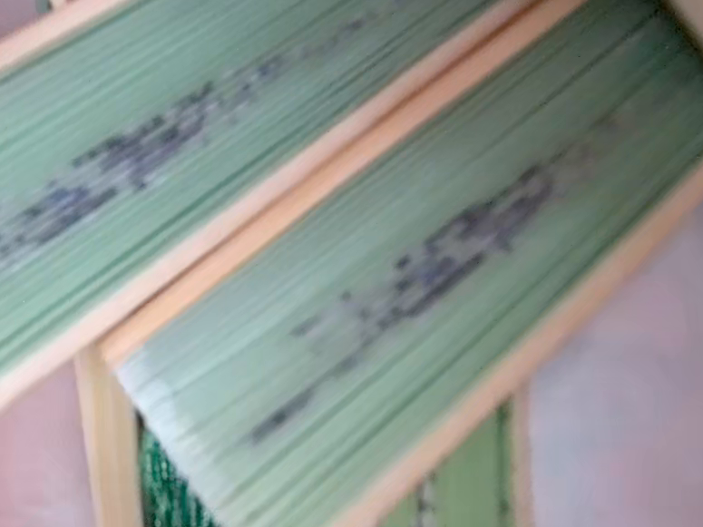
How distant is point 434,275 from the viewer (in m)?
0.08

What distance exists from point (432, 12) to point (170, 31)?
36 mm

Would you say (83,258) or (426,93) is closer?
(83,258)

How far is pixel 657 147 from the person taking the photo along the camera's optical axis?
100 millimetres

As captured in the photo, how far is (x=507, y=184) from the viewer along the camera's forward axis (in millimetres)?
87

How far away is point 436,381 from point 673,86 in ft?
0.18

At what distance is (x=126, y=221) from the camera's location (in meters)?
0.07

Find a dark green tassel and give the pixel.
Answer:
(174, 519)

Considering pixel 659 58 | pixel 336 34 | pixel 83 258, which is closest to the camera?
pixel 83 258

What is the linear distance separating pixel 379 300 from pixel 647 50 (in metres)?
0.06

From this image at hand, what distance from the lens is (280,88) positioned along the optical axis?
3.07 inches

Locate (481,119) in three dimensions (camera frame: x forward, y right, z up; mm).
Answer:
(89, 15, 17)

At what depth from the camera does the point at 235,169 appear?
0.237ft

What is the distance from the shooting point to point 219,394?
63mm

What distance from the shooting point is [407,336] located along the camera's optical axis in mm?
75

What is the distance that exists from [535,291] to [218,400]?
0.135 feet

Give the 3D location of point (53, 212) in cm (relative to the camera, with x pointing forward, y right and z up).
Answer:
(6.3, -3.3, 0.6)

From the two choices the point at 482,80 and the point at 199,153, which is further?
the point at 482,80
